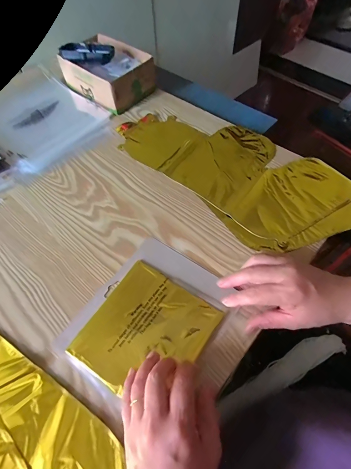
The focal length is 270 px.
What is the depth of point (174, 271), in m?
0.33
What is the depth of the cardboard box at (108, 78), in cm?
59.9
